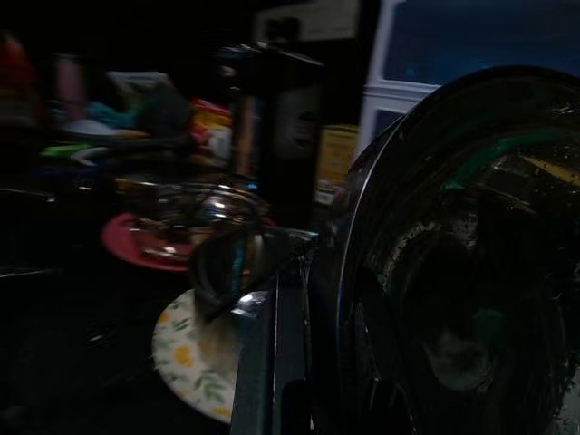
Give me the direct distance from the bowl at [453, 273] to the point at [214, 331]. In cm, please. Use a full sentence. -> From the bowl at [453, 273] to the point at [214, 331] it is 16.6 centimeters.
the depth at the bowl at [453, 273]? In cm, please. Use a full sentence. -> The camera is separated from the bowl at [453, 273] by 14.5 centimeters.
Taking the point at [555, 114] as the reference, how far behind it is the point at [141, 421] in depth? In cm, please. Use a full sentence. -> Relative to the camera, the point at [141, 421] is deeper than the point at [555, 114] by 10.3 centimeters.
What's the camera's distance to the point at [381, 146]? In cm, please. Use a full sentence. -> The point at [381, 146] is at a depth of 8.2 centimeters.
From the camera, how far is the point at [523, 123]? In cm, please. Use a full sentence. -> The point at [523, 123] has a depth from the camera of 12.5 centimeters.
